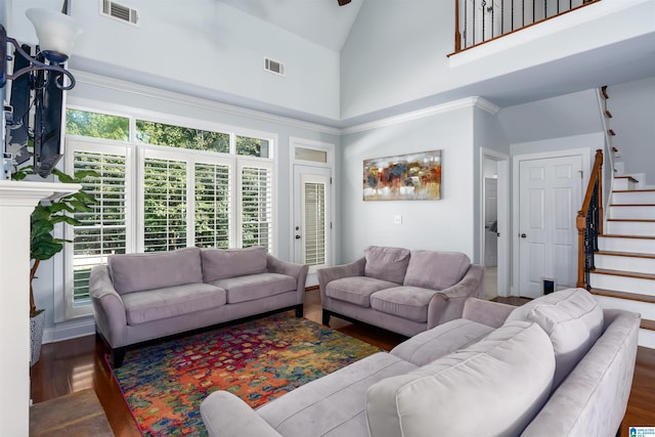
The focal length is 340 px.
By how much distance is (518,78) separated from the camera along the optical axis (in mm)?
3613

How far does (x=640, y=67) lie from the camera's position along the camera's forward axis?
3.37 metres

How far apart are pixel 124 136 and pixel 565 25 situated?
4547 mm

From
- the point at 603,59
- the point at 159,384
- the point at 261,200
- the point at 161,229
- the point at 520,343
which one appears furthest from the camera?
the point at 261,200

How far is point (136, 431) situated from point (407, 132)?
4.44 metres

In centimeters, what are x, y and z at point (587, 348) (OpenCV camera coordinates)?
(112, 56, 146)

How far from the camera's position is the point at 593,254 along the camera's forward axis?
395 cm

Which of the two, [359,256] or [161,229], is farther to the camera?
[359,256]

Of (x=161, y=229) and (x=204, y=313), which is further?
(x=161, y=229)

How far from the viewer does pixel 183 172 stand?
163 inches

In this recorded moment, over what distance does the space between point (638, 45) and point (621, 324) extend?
2723 mm

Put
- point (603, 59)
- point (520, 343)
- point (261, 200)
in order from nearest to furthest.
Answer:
point (520, 343) → point (603, 59) → point (261, 200)

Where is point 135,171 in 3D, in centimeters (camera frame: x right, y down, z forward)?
(-214, -53, 379)

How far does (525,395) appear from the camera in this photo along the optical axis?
0.95m

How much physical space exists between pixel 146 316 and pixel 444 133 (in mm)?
3986

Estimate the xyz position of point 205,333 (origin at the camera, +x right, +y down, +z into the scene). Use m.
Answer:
(-1.30, 1.22, 3.61)

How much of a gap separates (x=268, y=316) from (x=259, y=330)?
362 mm

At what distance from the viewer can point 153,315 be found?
2.98 metres

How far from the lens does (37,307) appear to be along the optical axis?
3.29m

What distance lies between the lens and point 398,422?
0.78m

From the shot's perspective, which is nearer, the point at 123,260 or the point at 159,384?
the point at 159,384

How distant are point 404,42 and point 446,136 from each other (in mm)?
1362

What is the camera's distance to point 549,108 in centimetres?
436
